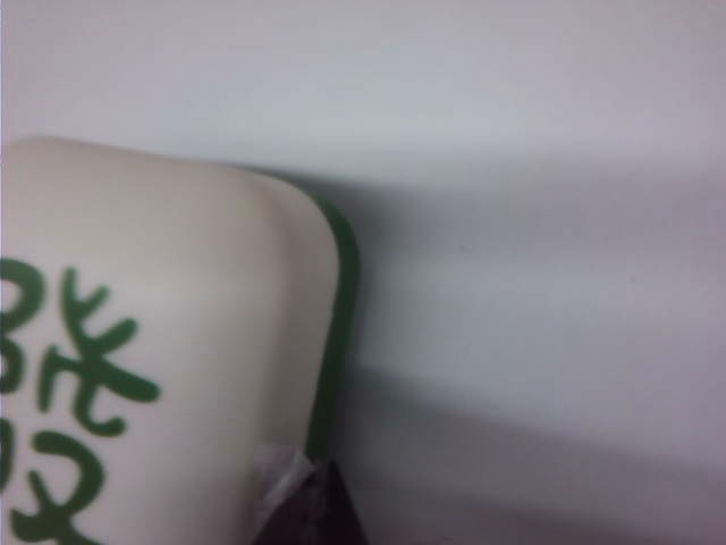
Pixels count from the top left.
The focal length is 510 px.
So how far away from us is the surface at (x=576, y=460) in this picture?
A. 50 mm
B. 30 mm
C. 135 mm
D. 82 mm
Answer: C
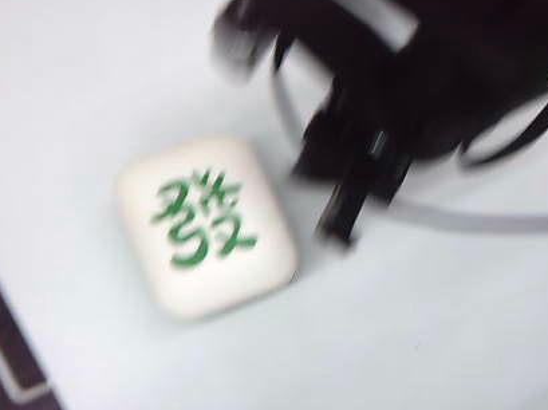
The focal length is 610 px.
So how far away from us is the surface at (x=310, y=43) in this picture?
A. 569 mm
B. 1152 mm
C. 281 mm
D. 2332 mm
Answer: C
